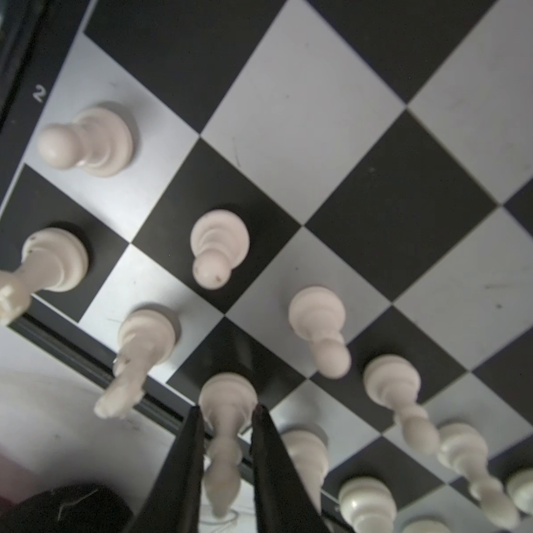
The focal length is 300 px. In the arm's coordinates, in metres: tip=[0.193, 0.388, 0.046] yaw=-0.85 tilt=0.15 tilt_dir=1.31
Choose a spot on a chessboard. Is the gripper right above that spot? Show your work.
Chessboard: at (427, 147)
Going straight down, the gripper lands at: (221, 423)
Error right in the picture ≈ 0.051 m
Error up in the picture ≈ 0.078 m
Picture right, in the arm's axes = (cos(yaw), sin(yaw)) = (cos(-0.85), sin(-0.85)) = (0.660, -0.751)
Picture up, in the arm's axes = (-sin(yaw), cos(yaw)) = (0.751, 0.660)
Move = error right · picture right + error up · picture up = 0.051 · (0.660, -0.751) + 0.078 · (0.751, 0.660) = (0.092, 0.013) m
New position = tip + move = (0.193, 0.388) + (0.092, 0.013) = (0.285, 0.401) m
Length of the move = √(0.092² + 0.013²) = 0.093 m
Lined up (within 0.02 m)? 0.093 ≥ 0.02, so no
